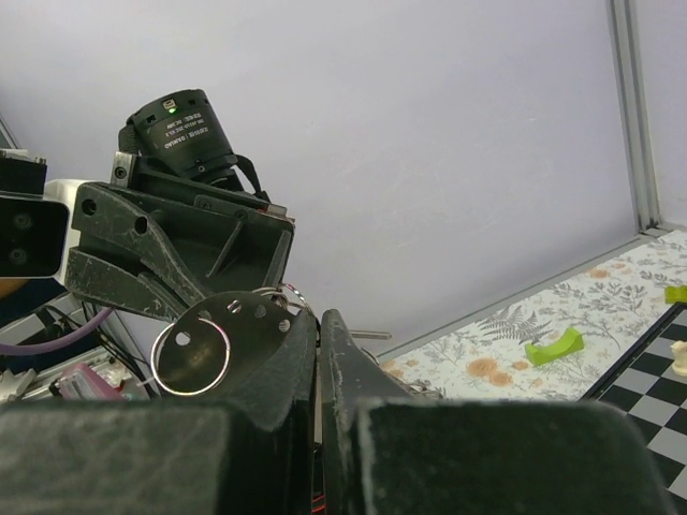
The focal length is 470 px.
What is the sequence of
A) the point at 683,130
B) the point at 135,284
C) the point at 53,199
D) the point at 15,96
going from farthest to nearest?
the point at 683,130
the point at 15,96
the point at 53,199
the point at 135,284

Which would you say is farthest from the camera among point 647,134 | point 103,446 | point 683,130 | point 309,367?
point 647,134

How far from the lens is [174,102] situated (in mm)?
289

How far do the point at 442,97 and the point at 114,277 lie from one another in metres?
0.722

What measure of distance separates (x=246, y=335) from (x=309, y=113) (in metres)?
0.673

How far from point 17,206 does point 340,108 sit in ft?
2.042

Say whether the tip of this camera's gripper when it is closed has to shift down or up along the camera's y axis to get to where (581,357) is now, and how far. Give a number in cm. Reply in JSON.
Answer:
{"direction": "down", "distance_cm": 12.0}

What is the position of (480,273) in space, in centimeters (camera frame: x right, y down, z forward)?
(26.6, 3.1, 92.1)

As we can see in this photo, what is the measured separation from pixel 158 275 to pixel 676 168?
3.186 ft

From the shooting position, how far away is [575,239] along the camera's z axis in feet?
3.104

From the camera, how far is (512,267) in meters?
0.933

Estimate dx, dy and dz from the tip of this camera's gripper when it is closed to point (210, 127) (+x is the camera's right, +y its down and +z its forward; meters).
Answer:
(-0.078, -0.104, 0.148)

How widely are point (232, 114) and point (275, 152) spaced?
0.091 meters

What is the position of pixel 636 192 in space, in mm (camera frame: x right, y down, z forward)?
(577, -128, 940)

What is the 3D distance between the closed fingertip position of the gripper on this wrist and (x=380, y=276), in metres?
0.732

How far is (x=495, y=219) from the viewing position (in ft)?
2.934

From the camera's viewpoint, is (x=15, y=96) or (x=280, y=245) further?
(x=15, y=96)

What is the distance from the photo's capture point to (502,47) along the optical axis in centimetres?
80.5

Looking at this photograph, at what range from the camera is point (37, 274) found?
228mm

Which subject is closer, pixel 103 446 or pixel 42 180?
pixel 103 446

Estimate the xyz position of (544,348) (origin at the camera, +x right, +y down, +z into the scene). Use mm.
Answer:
(294, 133, 690)

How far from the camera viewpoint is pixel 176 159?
283 mm

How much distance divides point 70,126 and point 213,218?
0.627m

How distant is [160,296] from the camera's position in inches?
7.15

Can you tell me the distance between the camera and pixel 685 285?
0.702m

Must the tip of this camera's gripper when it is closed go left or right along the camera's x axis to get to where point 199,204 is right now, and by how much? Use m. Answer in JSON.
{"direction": "left", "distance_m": 0.061}

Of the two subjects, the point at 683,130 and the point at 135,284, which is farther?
the point at 683,130
